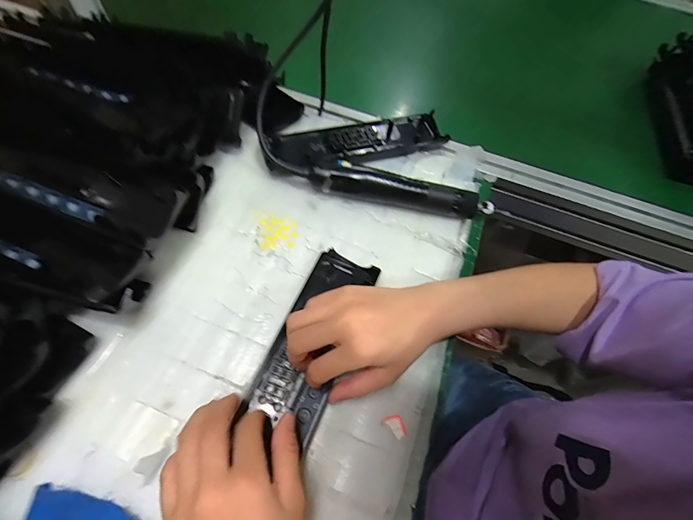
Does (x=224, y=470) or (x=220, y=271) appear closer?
(x=224, y=470)

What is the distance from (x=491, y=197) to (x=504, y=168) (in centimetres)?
4.4

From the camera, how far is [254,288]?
368 mm

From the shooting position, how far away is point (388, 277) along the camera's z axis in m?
0.384

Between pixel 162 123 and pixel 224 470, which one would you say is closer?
pixel 224 470

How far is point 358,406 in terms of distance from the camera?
321 mm

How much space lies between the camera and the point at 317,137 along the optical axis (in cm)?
46.6

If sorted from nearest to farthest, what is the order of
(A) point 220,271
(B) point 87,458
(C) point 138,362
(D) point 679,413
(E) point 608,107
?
(D) point 679,413, (B) point 87,458, (C) point 138,362, (A) point 220,271, (E) point 608,107

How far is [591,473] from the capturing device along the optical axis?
0.747 feet

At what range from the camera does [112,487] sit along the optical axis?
0.911 ft

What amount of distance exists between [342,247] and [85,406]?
0.278 metres

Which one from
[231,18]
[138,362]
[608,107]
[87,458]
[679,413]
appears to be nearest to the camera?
[679,413]

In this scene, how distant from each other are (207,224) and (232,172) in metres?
0.076

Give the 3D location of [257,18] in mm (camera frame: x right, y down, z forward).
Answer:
(-279, -758, 1110)

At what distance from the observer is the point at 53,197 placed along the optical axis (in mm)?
326

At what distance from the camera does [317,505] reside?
0.932 ft

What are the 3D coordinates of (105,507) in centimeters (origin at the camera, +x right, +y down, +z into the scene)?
(-18.4, 18.9, 27.0)

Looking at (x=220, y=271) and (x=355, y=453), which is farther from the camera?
(x=220, y=271)

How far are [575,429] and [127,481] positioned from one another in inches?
13.69

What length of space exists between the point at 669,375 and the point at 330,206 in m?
0.330

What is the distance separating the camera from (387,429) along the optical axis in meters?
0.315

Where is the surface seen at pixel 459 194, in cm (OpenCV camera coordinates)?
(13.1, -7.6, 41.0)

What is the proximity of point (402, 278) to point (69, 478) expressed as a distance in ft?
1.101
